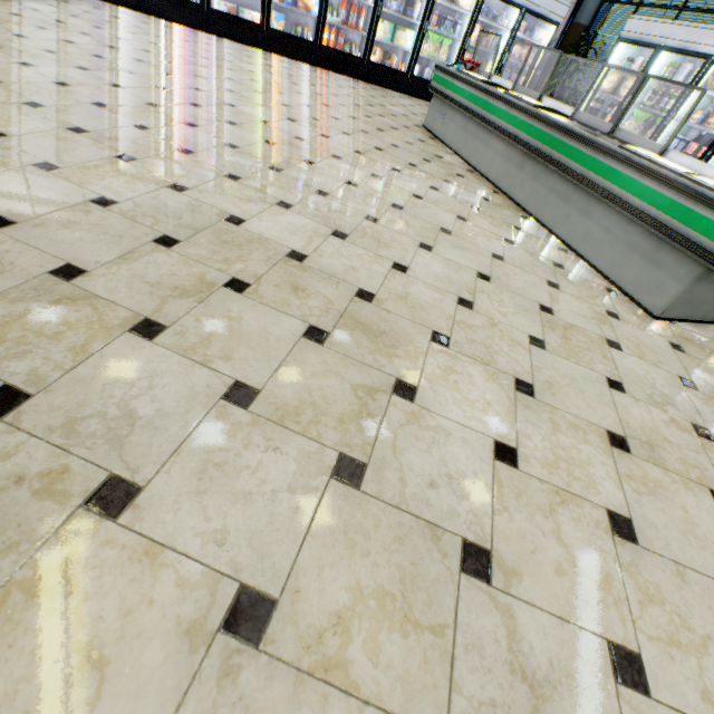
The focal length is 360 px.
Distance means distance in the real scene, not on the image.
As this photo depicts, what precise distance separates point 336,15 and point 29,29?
5664mm

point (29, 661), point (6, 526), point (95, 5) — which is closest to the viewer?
point (29, 661)

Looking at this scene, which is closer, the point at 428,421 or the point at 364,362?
the point at 428,421

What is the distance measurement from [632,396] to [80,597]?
2298mm

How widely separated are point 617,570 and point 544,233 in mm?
3130

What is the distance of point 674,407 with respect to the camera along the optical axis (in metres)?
1.88

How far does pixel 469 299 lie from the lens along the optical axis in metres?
2.11

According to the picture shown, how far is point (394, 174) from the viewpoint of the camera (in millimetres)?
3480

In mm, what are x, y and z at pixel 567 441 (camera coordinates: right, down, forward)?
(870, 349, 1478)

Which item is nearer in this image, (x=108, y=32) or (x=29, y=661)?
(x=29, y=661)

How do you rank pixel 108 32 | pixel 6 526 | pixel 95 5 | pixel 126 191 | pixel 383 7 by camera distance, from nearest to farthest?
pixel 6 526
pixel 126 191
pixel 108 32
pixel 95 5
pixel 383 7

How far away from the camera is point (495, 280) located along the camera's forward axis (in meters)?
2.39

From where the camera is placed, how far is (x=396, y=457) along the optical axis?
3.93 feet

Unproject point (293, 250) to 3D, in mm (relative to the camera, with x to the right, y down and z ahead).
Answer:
(-347, -587, 1967)

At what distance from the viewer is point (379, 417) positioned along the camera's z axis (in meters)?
1.30

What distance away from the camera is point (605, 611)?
3.35ft

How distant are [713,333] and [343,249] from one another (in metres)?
2.97

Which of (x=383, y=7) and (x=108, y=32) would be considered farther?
(x=383, y=7)

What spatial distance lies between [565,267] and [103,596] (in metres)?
3.37

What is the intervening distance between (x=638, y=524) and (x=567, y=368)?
2.64 feet

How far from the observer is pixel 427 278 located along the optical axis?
2156mm

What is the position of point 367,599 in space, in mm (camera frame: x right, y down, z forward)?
(26, 601, 884)

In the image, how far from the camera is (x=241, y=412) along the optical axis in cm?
116
